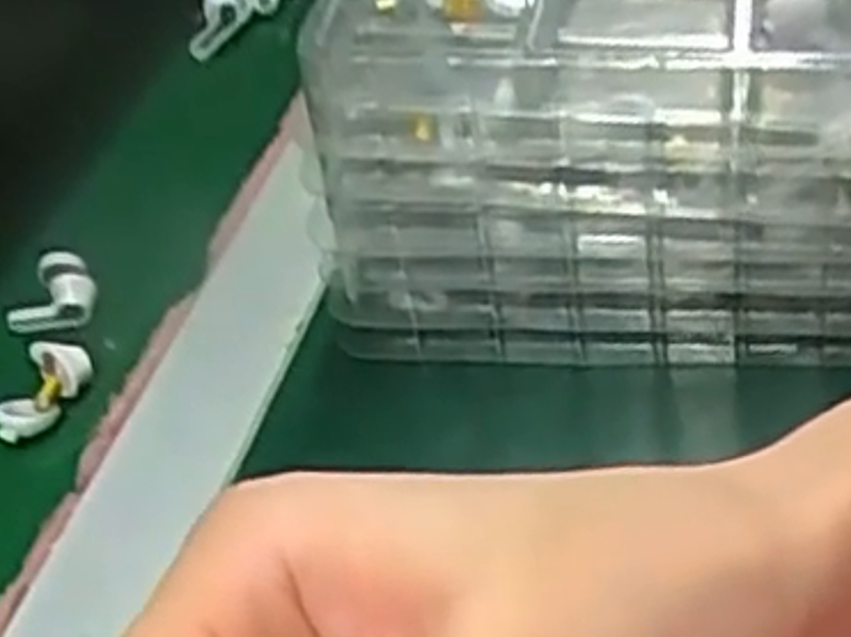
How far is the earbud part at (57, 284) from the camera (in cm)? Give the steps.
Opposite edges: (6, 312), (93, 312)
Real span ~ 3.0 cm
Apparent span = 93 - 6 = 87 px
Focal length ~ 1410 px
Distance = focal length * real span / apparent span = 1410 * 3.0 / 87 = 48.6 cm
